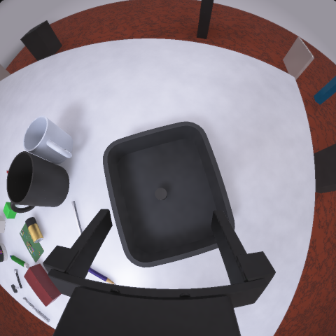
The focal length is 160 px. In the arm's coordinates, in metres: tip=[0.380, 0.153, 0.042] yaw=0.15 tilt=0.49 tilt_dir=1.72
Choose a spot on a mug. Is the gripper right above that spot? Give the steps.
Mug: pixel (42, 185)
Spot straight below the gripper: (164, 215)
Gap right in the picture ≈ -0.186 m
Gap up in the picture ≈ 0.036 m
Picture right, in the arm's axes = (cos(yaw), sin(yaw)) = (cos(0.15), sin(0.15)) = (0.989, 0.149)
Picture up, in the arm's axes = (-sin(yaw), cos(yaw)) = (-0.149, 0.989)
Move = gap right × picture right + gap up × picture up = -0.186 × (0.989, 0.149) + 0.036 × (-0.149, 0.989) = (-0.189, 0.008) m
Goal = tip + move = (0.380, 0.153) + (-0.189, 0.008) = (0.191, 0.161) m
Distance to move = √((-0.189)² + 0.008²) = 0.189 m
Lined up (within 0.02 m)? 0.189 ≥ 0.02, so no
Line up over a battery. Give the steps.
Battery: pixel (33, 229)
Spot straight below the gripper: (164, 215)
Gap right in the picture ≈ -0.267 m
Gap up in the picture ≈ -0.047 m
Picture right, in the arm's axes = (cos(yaw), sin(yaw)) = (cos(0.15), sin(0.15)) = (0.989, 0.149)
Picture up, in the arm's axes = (-sin(yaw), cos(yaw)) = (-0.149, 0.989)
Move = gap right × picture right + gap up × picture up = -0.267 × (0.989, 0.149) + (-0.047) × (-0.149, 0.989) = (-0.257, -0.086) m
Goal = tip + move = (0.380, 0.153) + (-0.257, -0.086) = (0.123, 0.067) m
Distance to move = √((-0.257)² + (-0.086)²) = 0.271 m
Already lined up (within 0.02 m)? 0.271 ≥ 0.02, so no
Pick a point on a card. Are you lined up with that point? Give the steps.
Card: pixel (29, 245)
Spot straight below the gripper: (164, 215)
Gap right in the picture ≈ -0.314 m
Gap up in the picture ≈ -0.092 m
Picture right, in the arm's axes = (cos(yaw), sin(yaw)) = (cos(0.15), sin(0.15)) = (0.989, 0.149)
Picture up, in the arm's axes = (-sin(yaw), cos(yaw)) = (-0.149, 0.989)
Move = gap right × picture right + gap up × picture up = -0.314 × (0.989, 0.149) + (-0.092) × (-0.149, 0.989) = (-0.297, -0.138) m
Goal = tip + move = (0.380, 0.153) + (-0.297, -0.138) = (0.083, 0.015) m
Distance to move = √((-0.297)² + (-0.138)²) = 0.327 m
Lined up (within 0.02 m)? 0.327 ≥ 0.02, so no
